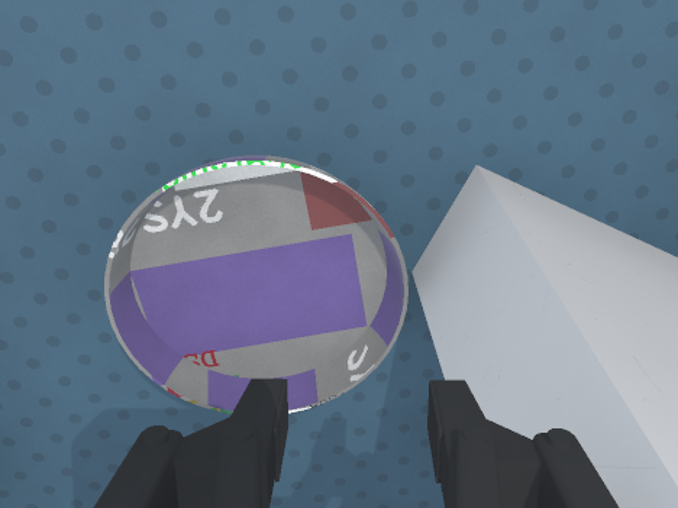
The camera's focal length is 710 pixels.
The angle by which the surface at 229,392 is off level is 74°.
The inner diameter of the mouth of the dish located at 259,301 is 10.0 cm.
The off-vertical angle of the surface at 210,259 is 90°.
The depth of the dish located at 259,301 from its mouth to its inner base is 1.5 cm.
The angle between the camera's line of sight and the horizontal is 61°.
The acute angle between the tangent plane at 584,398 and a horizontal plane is 90°.
